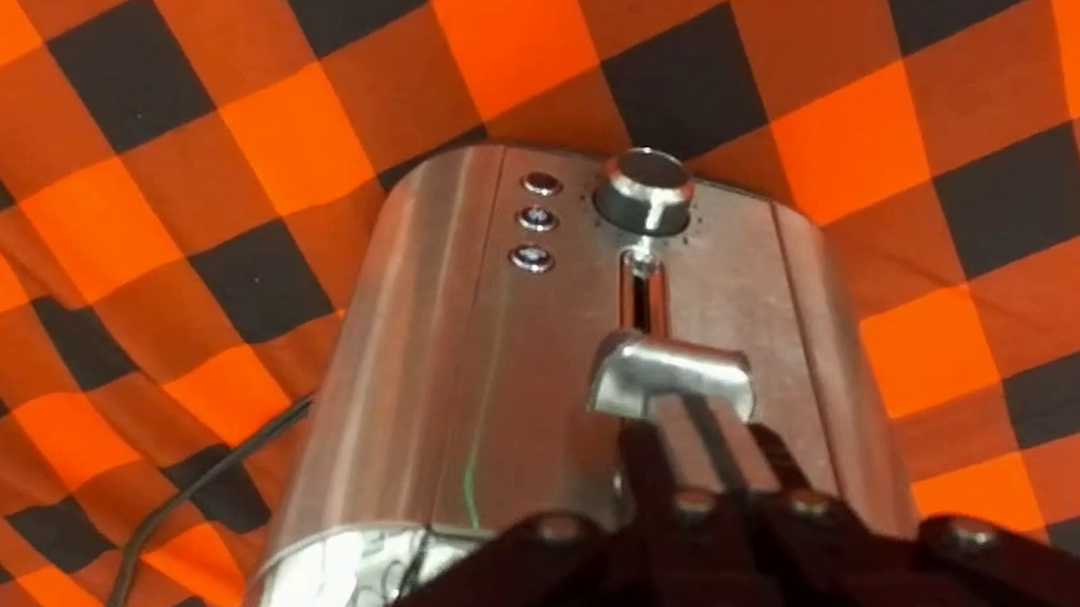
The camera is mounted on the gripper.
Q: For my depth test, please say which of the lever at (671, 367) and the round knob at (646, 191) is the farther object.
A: The round knob, it's more distant.
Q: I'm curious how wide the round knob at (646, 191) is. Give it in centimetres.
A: 2.4 cm, roughly.
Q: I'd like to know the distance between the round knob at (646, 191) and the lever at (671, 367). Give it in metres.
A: They're about 0.085 m apart.
